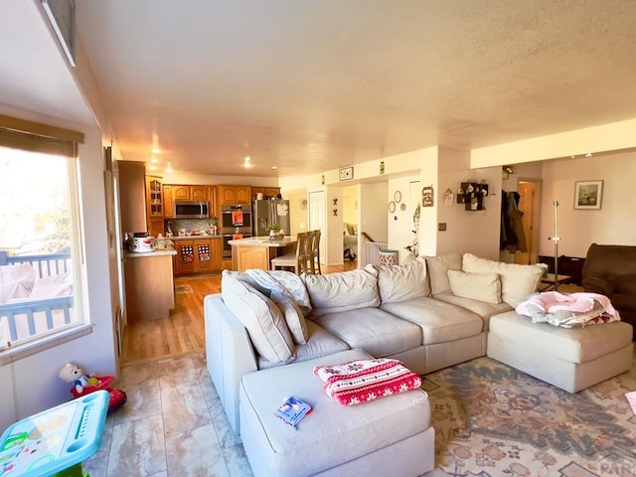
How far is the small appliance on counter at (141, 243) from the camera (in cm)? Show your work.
Edge pixels: (127, 240), (155, 240)
Real size ≈ 36.0 cm
Size in pixels = 155 − 127 = 28 px
Focal length ≈ 340 px
Distance from the camera = focal length × real size ÷ size in pixels = 340 × 36.0 ÷ 28 = 437.1 cm
